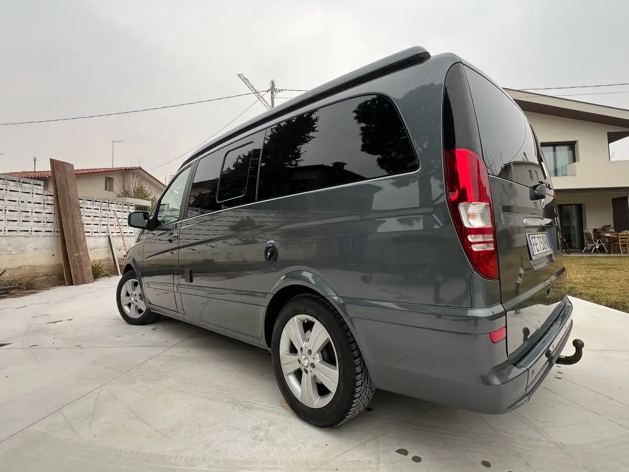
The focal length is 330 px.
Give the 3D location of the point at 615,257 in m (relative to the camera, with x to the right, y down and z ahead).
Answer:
(10.20, 0.70, 10.53)

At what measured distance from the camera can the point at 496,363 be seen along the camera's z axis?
1.28 m

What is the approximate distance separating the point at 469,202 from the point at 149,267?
344cm

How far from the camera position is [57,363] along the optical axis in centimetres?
315

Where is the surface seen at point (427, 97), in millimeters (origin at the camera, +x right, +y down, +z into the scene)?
(500, -610, 1397)

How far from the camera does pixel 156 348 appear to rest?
342cm

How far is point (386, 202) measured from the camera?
148 centimetres

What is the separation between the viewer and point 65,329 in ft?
14.1

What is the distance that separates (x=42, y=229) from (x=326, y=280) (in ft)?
28.7

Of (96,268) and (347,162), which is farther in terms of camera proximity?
(96,268)

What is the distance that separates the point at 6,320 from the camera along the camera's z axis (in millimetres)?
4877

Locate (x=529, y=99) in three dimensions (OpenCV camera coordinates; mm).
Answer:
(8038, -5106, 11499)

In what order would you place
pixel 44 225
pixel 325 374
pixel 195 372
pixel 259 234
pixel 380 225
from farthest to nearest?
pixel 44 225, pixel 195 372, pixel 259 234, pixel 325 374, pixel 380 225

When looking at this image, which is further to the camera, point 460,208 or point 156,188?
point 156,188

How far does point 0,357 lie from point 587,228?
17.5 m

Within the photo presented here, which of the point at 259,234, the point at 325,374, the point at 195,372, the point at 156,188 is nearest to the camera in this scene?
the point at 325,374

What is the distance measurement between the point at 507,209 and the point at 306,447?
1.51 meters

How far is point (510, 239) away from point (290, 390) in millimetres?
1472

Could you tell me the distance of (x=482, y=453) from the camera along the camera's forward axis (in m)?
1.61

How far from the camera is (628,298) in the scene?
4.66 meters

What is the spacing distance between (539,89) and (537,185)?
49.4 ft

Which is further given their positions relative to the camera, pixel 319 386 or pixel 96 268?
pixel 96 268

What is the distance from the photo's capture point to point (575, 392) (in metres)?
2.16
